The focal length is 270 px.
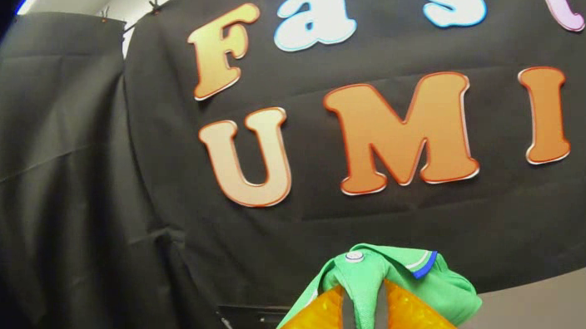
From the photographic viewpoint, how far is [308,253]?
2.662ft

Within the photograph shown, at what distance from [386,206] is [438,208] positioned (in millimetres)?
144

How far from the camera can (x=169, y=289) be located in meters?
0.81

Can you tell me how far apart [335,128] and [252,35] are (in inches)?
16.98

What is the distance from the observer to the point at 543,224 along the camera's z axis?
516 mm

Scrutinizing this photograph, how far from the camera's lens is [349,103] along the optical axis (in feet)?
2.18

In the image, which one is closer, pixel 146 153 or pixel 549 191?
pixel 549 191

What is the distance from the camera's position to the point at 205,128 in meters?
0.84

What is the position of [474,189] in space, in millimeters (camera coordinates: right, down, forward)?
(472, 76, 590)

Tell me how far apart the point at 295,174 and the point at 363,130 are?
9.30 inches

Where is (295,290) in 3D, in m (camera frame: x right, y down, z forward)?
(-0.020, 0.516, 0.872)

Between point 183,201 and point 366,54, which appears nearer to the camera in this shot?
point 366,54

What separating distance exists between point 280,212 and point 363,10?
0.72 meters

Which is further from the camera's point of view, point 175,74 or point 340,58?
point 175,74

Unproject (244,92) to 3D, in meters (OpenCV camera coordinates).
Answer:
(-0.156, -0.242, 0.773)

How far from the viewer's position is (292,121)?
731 mm

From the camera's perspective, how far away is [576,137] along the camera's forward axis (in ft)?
1.40

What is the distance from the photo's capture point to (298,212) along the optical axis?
0.79 meters

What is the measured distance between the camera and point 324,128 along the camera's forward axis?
2.302 ft

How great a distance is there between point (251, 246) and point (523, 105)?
0.98 meters

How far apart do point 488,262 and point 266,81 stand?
92.0 cm
